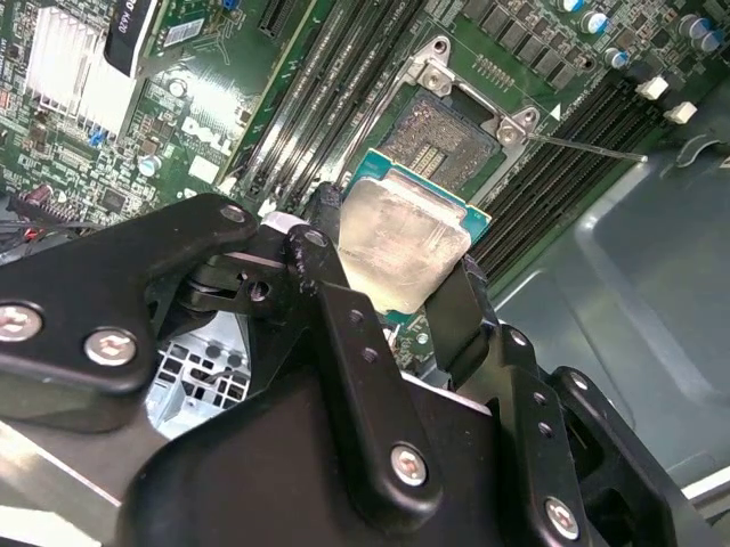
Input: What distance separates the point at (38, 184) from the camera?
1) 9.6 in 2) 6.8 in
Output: 1) 9.6 in
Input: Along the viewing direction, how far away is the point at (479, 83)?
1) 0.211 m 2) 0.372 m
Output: 1) 0.211 m
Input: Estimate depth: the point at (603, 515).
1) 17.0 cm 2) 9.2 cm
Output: 2) 9.2 cm
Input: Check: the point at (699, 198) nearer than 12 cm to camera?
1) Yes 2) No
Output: 2) No
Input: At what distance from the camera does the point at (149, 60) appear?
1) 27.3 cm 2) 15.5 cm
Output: 2) 15.5 cm
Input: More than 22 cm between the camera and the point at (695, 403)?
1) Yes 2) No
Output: 2) No
